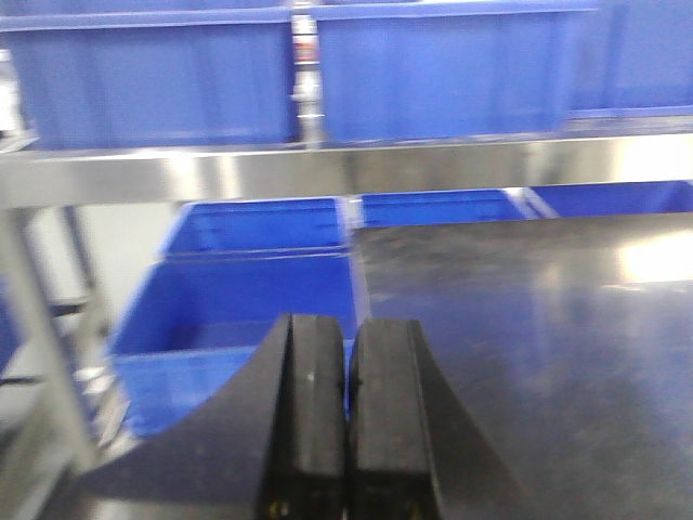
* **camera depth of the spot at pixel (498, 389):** 15.9 inches
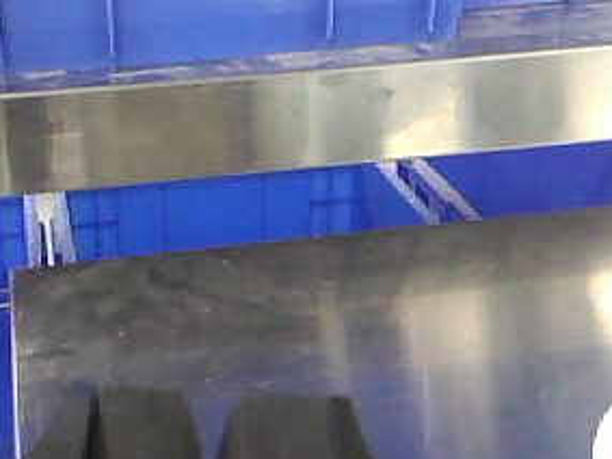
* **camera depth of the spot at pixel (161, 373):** 19.8 inches
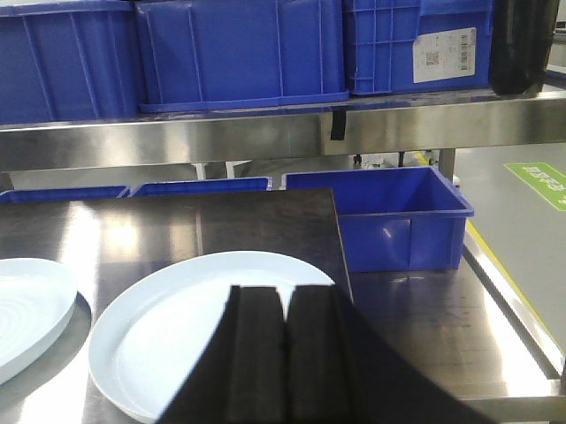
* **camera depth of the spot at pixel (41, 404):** 11.3 inches
